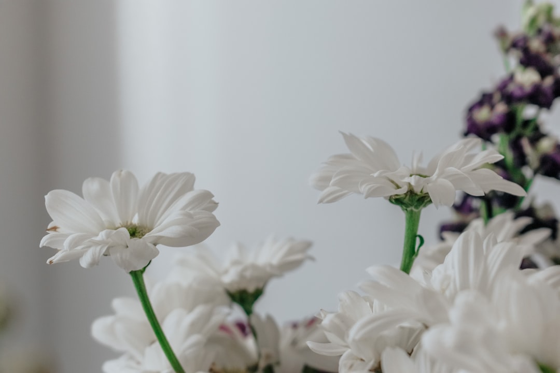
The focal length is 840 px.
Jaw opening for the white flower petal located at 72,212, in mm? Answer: approximately 10 millimeters
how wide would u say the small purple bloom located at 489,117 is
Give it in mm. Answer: approximately 21 millimeters
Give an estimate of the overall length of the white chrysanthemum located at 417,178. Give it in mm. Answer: approximately 61 millimeters
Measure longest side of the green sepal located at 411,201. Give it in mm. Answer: approximately 13 millimeters
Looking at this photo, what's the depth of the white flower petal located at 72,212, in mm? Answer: approximately 244 millimeters
